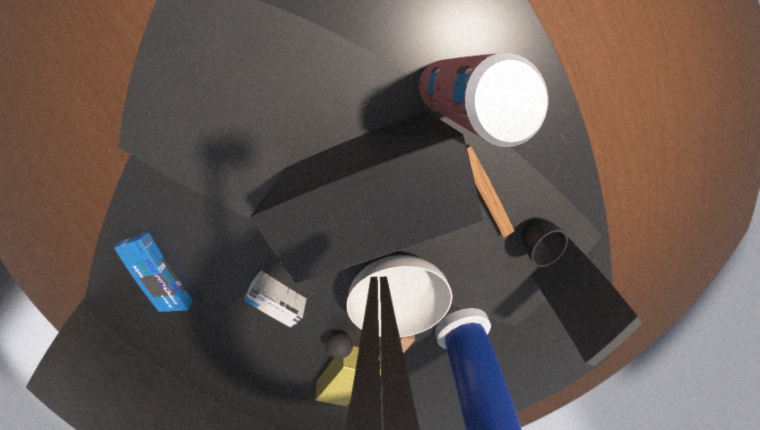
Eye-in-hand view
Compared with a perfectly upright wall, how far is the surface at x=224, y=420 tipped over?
0 deg

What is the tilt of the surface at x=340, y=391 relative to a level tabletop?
0 deg

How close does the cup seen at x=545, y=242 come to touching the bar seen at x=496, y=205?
1.5 cm

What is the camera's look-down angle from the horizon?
61 deg

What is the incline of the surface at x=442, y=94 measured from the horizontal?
90 deg

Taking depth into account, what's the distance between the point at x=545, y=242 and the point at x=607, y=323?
14.0 cm

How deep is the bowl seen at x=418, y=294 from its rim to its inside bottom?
3.9 cm

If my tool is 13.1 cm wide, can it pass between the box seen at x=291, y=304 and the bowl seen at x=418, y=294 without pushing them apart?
no

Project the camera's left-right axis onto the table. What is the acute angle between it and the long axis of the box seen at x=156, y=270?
78 deg

